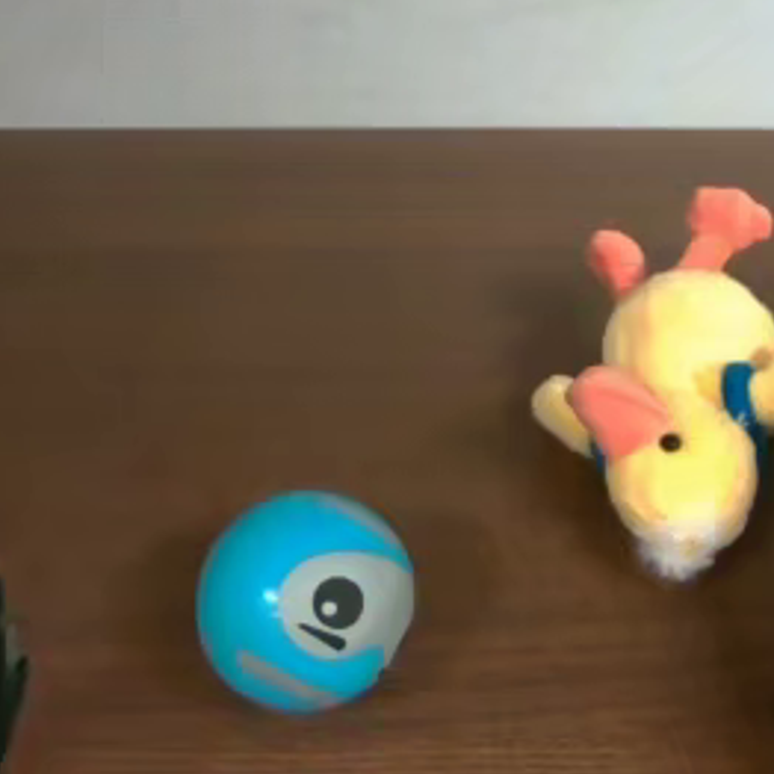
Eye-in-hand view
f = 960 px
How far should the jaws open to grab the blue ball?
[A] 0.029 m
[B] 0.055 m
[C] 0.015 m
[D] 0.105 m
[B]
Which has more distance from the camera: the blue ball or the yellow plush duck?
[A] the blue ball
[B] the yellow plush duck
[B]
